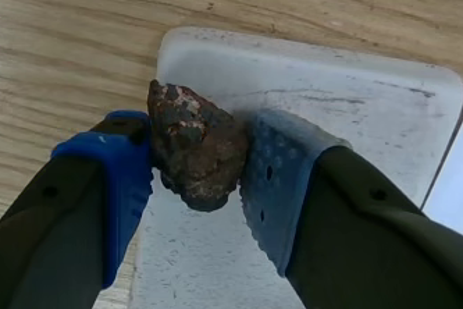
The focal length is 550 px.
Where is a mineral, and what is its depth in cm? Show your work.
Pixel: (195, 145)
Edges: (150, 125), (239, 176)
Size in the image = sqrt((239 - 150)^2 + (176 - 125)^2) = 103 px
Actual size: about 2.5 cm
Distance from the camera = focal length * actual size / size in the image = 550 * 2.5 / 103 = 13.3 cm
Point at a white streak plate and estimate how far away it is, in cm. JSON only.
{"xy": [355, 107], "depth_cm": 11.0}
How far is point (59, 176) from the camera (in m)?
0.106
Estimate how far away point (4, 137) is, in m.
0.143
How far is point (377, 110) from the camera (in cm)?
10.9
